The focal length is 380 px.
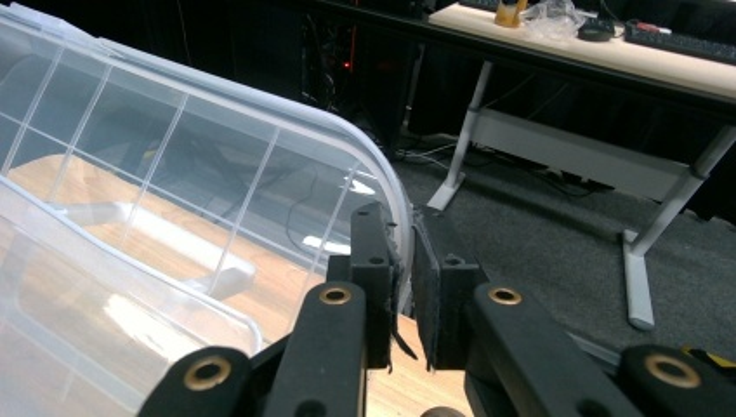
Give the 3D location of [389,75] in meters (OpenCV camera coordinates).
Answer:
(0.101, -0.593, 1.686)

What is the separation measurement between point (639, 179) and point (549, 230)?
1.165 ft

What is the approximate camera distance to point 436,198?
156.6 centimetres

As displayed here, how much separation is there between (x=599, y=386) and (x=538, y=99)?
168.7 cm

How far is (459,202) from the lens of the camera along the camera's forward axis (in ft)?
5.250

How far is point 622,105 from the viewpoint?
1495mm

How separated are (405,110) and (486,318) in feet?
5.685

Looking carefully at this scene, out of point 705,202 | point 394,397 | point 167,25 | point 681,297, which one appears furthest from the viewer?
point 705,202

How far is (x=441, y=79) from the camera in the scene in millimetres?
1743

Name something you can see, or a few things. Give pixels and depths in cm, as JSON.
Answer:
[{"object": "white-legged desk", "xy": [643, 70], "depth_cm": 76.9}]

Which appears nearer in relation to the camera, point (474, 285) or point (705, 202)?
point (474, 285)

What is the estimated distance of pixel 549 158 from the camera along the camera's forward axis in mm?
1412

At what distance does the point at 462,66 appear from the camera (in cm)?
167.1

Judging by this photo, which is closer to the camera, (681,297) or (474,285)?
(474,285)

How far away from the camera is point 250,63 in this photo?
139.1cm

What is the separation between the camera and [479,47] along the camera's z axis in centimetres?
81.5

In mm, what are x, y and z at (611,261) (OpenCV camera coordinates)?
(921, 200, 1412)

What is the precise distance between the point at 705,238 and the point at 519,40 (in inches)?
55.23
